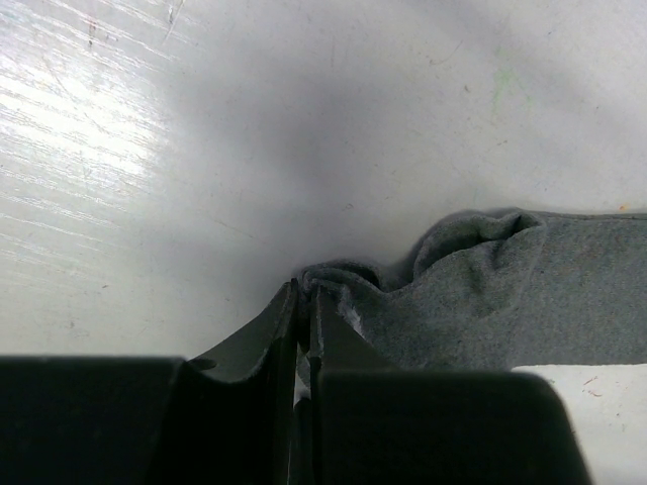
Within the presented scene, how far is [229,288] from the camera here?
0.492 ft

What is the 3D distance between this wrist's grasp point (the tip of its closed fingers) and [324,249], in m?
0.018

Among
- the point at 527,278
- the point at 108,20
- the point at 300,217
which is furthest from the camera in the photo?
the point at 527,278

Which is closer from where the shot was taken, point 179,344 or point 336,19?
point 336,19

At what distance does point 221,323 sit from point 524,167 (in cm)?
13.3

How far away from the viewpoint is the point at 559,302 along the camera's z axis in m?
0.189

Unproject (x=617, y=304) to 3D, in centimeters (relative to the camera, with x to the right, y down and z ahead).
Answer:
(15.0, 3.0, 19.8)

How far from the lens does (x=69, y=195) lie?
121 mm

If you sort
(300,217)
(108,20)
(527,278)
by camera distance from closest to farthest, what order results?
(108,20)
(300,217)
(527,278)

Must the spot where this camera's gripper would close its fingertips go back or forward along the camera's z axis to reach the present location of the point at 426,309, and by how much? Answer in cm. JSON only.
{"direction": "forward", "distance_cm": 2.1}

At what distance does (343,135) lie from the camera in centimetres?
13.1

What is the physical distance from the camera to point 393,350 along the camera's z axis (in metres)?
0.181

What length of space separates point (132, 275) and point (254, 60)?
0.274 feet

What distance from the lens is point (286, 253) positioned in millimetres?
148

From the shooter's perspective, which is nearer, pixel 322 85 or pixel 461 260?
pixel 322 85

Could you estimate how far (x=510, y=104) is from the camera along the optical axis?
138 mm

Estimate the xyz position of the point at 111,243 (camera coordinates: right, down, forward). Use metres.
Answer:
(-0.070, -0.001, 0.132)

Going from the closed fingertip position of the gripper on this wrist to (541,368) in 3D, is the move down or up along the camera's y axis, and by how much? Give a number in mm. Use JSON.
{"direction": "down", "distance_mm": 51}

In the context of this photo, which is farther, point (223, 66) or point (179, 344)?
point (179, 344)

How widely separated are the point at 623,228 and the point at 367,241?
0.382ft

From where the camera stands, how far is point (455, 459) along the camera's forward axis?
0.029 meters

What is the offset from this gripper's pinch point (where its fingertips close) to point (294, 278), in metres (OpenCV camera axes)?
(-0.004, -0.005, 0.001)

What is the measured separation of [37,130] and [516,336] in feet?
0.686

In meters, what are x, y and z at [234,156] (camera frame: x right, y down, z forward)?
(-0.028, -0.028, 0.126)

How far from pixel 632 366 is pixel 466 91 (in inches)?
8.40

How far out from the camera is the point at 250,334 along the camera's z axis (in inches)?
3.66

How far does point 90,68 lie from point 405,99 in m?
0.093
